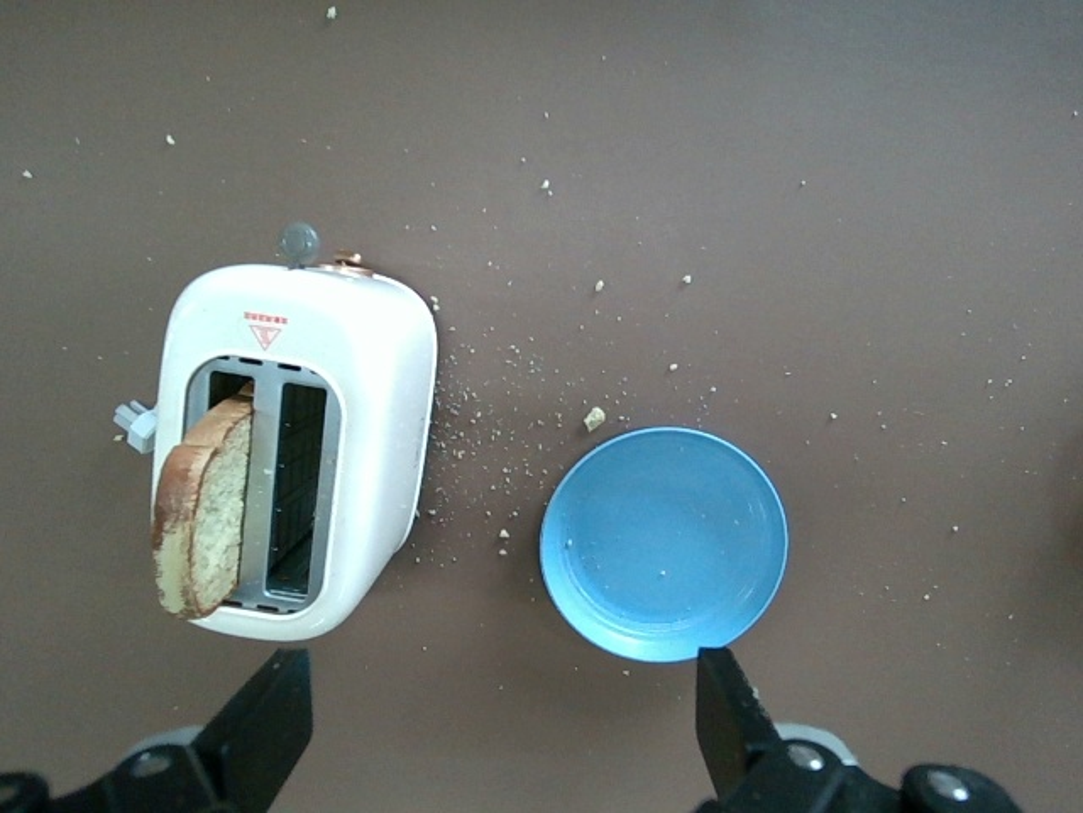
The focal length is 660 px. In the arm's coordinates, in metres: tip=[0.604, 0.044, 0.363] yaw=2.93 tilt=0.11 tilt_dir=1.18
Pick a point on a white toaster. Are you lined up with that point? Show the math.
White toaster: at (364, 390)
Going straight down, the gripper lands at: (543, 402)
Gap right in the picture: about -0.095 m
Gap up in the picture: about 0.037 m
Picture right, in the arm's axes = (cos(yaw), sin(yaw)) = (cos(2.93), sin(2.93)) = (-0.978, 0.210)
Picture up, in the arm's axes = (-sin(yaw), cos(yaw)) = (-0.210, -0.978)
Move = gap right * picture right + gap up * picture up = -0.095 * (-0.978, 0.210) + 0.037 * (-0.210, -0.978) = (0.085, -0.056) m
New position = tip + move = (0.604, 0.044) + (0.085, -0.056) = (0.689, -0.012) m
Length of the move = sqrt(0.085^2 + (-0.056)^2) = 0.102 m
Lined up (within 0.02 m)? 0.102 >= 0.02, so no
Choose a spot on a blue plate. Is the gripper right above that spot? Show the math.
Blue plate: at (664, 542)
Going straight down, the gripper lands at: (543, 402)
Gap right in the picture: about 0.098 m
Gap up in the picture: about -0.117 m
Picture right, in the arm's axes = (cos(yaw), sin(yaw)) = (cos(2.93), sin(2.93)) = (-0.978, 0.210)
Picture up, in the arm's axes = (-sin(yaw), cos(yaw)) = (-0.210, -0.978)
Move = gap right * picture right + gap up * picture up = 0.098 * (-0.978, 0.210) + (-0.117) * (-0.210, -0.978) = (-0.071, 0.135) m
New position = tip + move = (0.604, 0.044) + (-0.071, 0.135) = (0.533, 0.179) m
Length of the move = sqrt((-0.071)^2 + 0.135^2) = 0.153 m
Lined up (within 0.02 m)? 0.153 >= 0.02, so no
